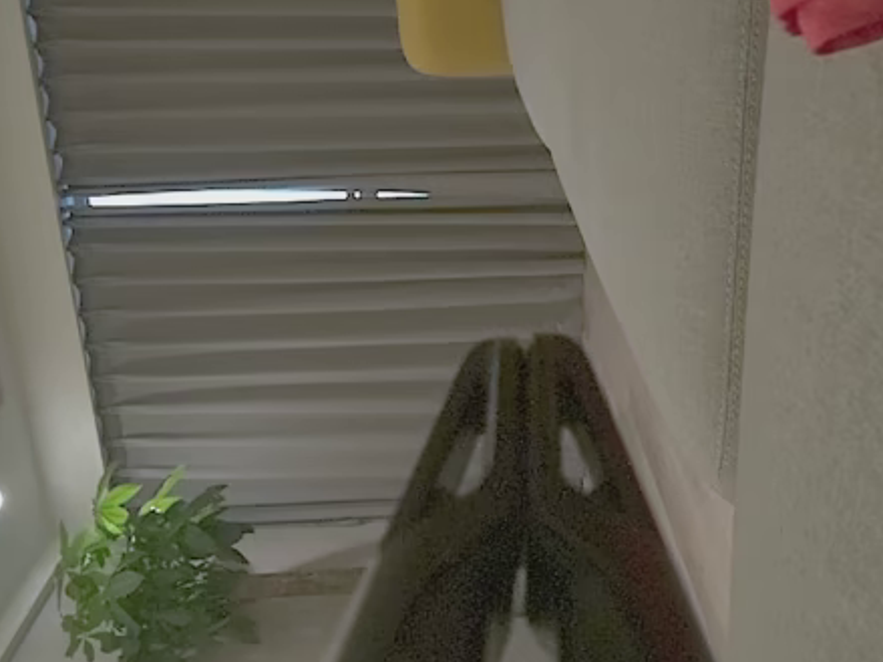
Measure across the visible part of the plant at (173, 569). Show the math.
Real size ≈ 70.6 cm
Opposite edges: (67, 652), (234, 523)
Size in the image = sqrt((234 - 67)^2 + (652 - 523)^2) = 211 px
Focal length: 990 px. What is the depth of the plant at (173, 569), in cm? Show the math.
Distance = focal length * real size / size in the image = 990 * 70.6 / 211 = 331.3 cm
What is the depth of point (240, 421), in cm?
412.2
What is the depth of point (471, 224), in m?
3.867
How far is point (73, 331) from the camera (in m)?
3.889
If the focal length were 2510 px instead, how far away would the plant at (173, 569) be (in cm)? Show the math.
Distance = focal length * real size / size in the image = 2510 * 70.6 / 211 = 839.8 cm
